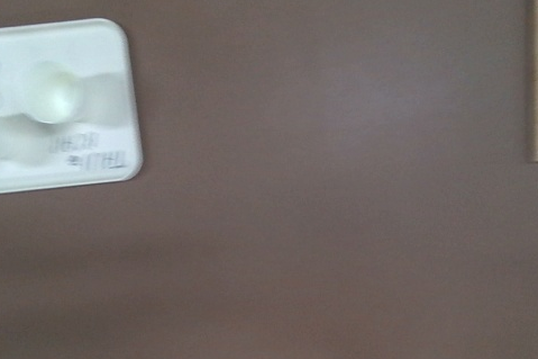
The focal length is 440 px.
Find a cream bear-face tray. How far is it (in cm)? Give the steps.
Pixel: (23, 107)
Edges: (11, 28), (28, 190)
Apparent size = √((28 - 11)² + (190 - 28)²) = 163 px
Real size ≈ 22.3 cm
Depth = focal length · real size / apparent size = 440 · 22.3 / 163 = 60.2 cm
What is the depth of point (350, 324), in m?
0.662
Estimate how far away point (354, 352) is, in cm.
66.8
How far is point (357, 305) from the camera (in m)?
0.658
